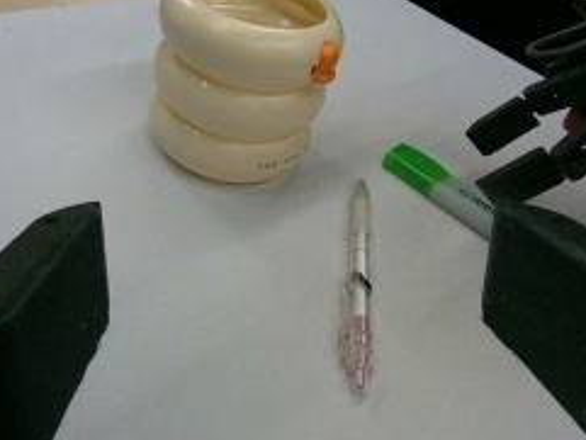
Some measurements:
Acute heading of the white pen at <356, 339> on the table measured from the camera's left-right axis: 83°
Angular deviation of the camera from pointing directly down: 48°
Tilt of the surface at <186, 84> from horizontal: 78°
